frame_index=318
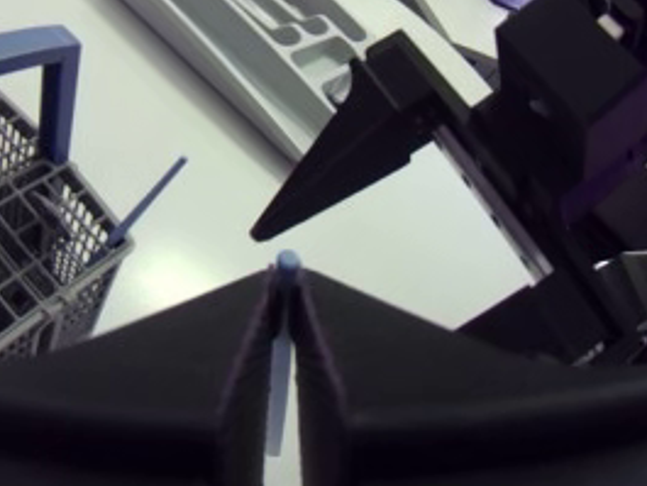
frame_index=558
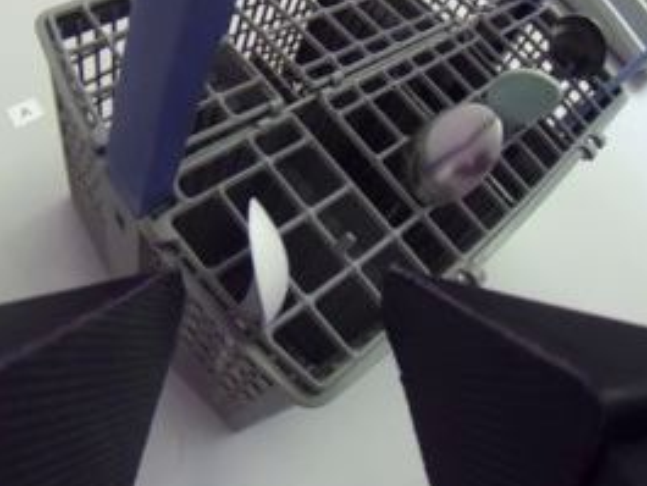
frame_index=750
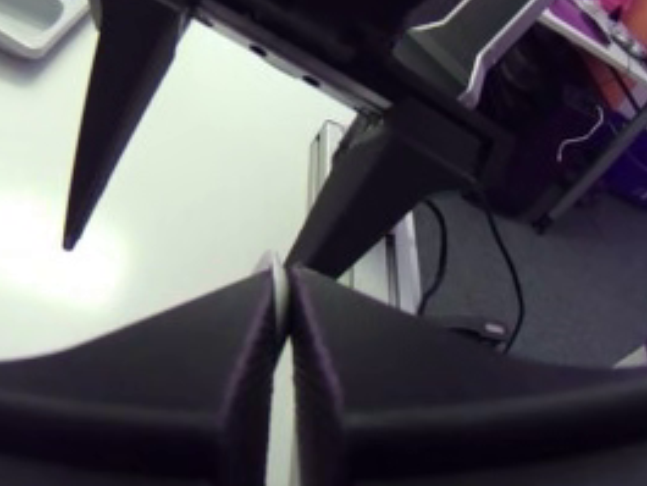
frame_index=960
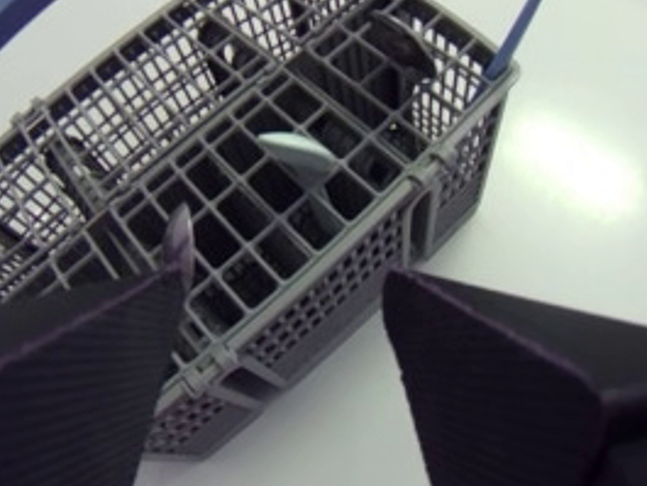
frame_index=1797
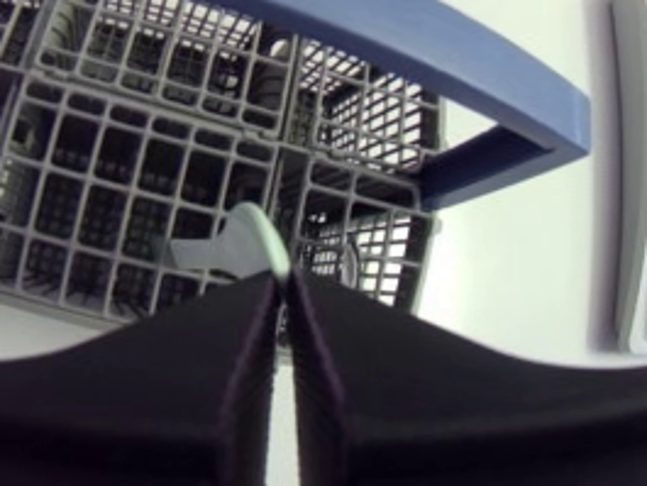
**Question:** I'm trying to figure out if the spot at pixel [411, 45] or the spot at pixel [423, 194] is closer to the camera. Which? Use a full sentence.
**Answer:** Between the spot at pixel [423, 194] and the spot at pixel [411, 45], the nearer to the camera turns out to be the spot at pixel [411, 45].

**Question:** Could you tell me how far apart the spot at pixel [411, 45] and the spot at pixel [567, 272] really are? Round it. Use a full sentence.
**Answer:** From the spot at pixel [411, 45] to the spot at pixel [567, 272] it is 36 cm.

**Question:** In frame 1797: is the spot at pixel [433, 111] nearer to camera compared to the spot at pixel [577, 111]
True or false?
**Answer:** false

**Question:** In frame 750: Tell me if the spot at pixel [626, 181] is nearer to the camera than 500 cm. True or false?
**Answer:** true

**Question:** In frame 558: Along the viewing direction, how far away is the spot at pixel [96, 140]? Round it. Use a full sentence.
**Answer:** The spot at pixel [96, 140] appears at a camera distance of 14 cm.

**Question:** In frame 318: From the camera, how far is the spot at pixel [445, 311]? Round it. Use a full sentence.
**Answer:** Seen from the camera, the spot at pixel [445, 311] lies at a depth of 55 cm.

